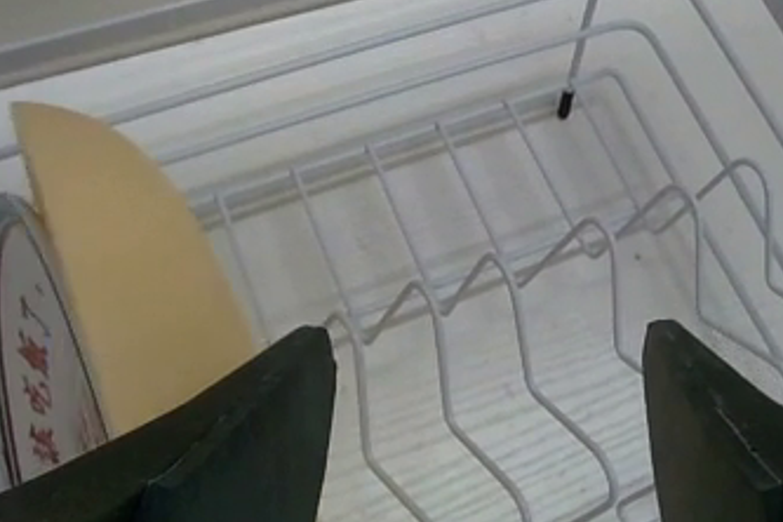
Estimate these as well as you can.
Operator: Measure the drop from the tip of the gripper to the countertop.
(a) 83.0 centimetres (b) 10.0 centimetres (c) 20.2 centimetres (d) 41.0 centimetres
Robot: c
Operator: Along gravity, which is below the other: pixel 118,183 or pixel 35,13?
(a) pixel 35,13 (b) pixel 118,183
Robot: a
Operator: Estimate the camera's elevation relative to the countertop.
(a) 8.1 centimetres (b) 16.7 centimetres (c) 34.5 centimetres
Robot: c
